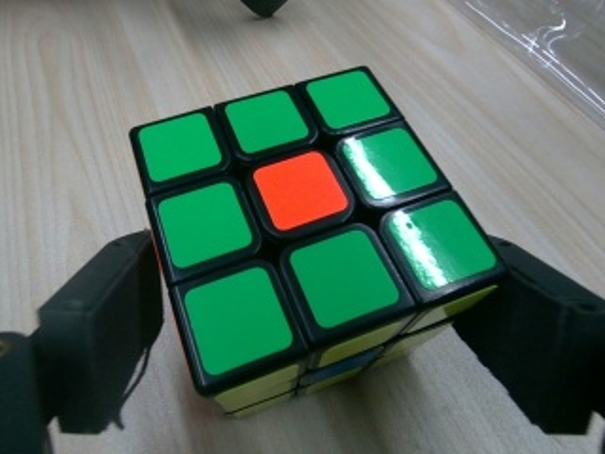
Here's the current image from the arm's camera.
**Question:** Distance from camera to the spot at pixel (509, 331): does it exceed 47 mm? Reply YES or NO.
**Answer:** YES

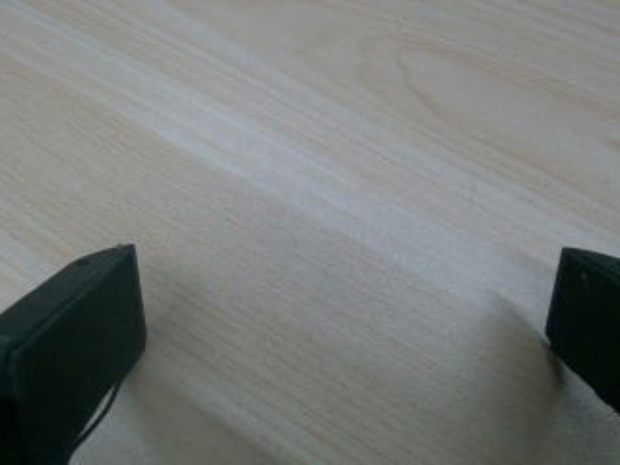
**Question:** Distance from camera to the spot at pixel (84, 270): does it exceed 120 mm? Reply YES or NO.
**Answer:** NO

